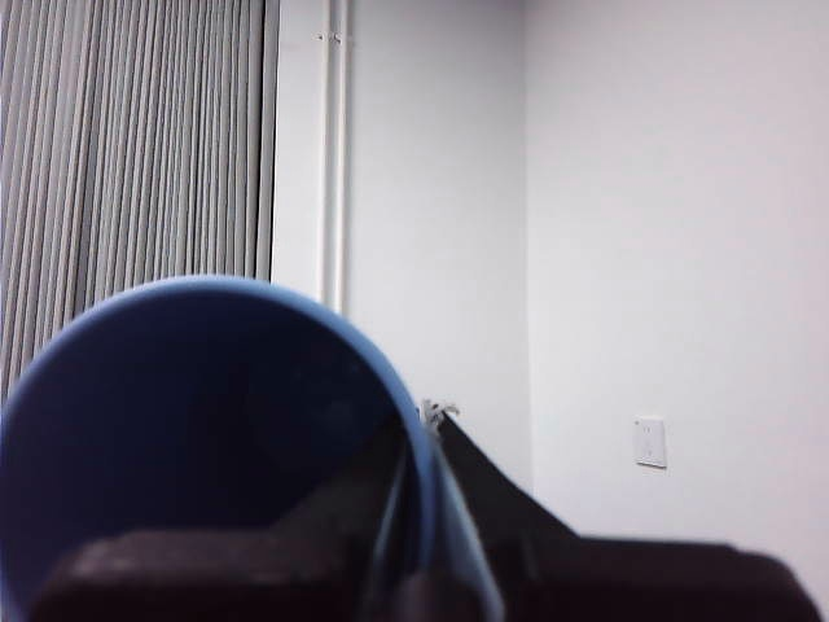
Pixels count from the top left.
distance the dark blue cup @ (196, 429) to the wall socket @ (650, 442): 1.223 metres.
larger camera distance the dark blue cup @ (196, 429) or the wall socket @ (650, 442): The wall socket.
width of the wall socket @ (650, 442) in scene: 0.074 metres.
the wall socket @ (650, 442) tip-to-tip length: 0.107 metres.
